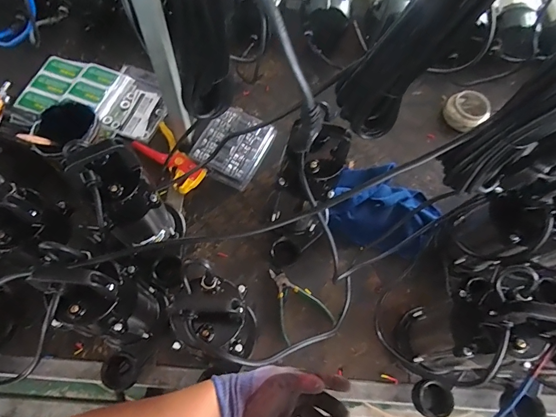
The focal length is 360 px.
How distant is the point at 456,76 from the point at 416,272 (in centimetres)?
51.4

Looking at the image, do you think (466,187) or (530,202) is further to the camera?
(530,202)

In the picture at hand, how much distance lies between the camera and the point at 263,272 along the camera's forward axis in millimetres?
696

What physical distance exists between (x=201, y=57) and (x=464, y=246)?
53.6 centimetres

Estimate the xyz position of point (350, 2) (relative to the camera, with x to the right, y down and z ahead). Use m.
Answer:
(0.167, -0.478, 0.873)

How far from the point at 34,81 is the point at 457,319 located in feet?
3.149

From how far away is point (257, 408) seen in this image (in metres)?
0.480

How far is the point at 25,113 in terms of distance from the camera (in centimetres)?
78.2

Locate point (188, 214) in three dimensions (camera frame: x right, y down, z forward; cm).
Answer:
(-18.4, 1.2, 74.1)

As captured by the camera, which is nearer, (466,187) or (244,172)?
(466,187)

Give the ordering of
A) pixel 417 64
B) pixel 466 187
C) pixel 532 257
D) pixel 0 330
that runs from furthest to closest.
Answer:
pixel 532 257
pixel 0 330
pixel 466 187
pixel 417 64

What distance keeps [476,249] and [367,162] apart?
0.968ft

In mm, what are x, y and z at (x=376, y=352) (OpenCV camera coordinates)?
(179, 262, 664)

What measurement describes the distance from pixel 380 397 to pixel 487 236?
332 mm

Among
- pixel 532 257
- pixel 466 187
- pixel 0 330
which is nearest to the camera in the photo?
pixel 466 187

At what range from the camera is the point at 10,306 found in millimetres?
587

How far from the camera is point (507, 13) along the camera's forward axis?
0.904 meters

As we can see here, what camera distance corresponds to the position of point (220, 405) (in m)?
0.468

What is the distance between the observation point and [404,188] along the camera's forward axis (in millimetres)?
788

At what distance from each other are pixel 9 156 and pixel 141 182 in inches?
15.36

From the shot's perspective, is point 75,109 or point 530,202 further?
point 75,109

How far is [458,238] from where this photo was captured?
0.651m

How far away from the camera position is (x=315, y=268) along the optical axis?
2.289 ft
